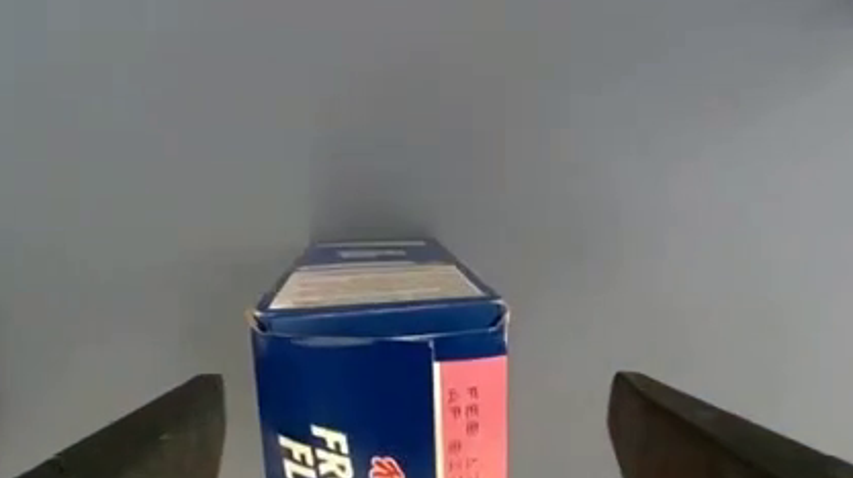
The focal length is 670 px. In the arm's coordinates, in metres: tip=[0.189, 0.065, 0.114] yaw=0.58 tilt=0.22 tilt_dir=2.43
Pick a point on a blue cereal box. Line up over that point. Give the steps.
Blue cereal box: pixel (381, 454)
Where the gripper would land: (435, 406)
Gap right in the image ≈ -0.009 m
Gap up in the image ≈ -0.008 m
Image right, in the arm's axes = (cos(yaw), sin(yaw)) = (cos(0.58), sin(0.58)) = (0.836, 0.548)
Image up, in the arm's axes = (-sin(yaw), cos(yaw)) = (-0.548, 0.836)
Move = gap right × image right + gap up × image up = -0.009 × (0.836, 0.548) + (-0.008) × (-0.548, 0.836) = (-0.003, -0.012) m
Goal = tip + move = (0.189, 0.065) + (-0.003, -0.012) = (0.186, 0.053) m
Length of the move = √((-0.003)² + (-0.012)²) = 0.012 m
Already lined up (within 0.02 m)? 0.012 < 0.02, so yes
